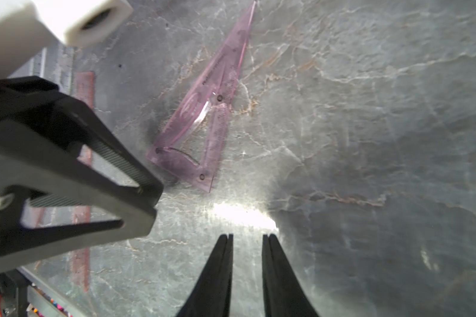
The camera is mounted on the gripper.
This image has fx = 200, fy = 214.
fingers to the purple tinted triangle ruler forward along the tool axis (m): 0.071
the purple tinted triangle ruler alignment move from the gripper's centerline (m): left: 0.025, up: 0.048
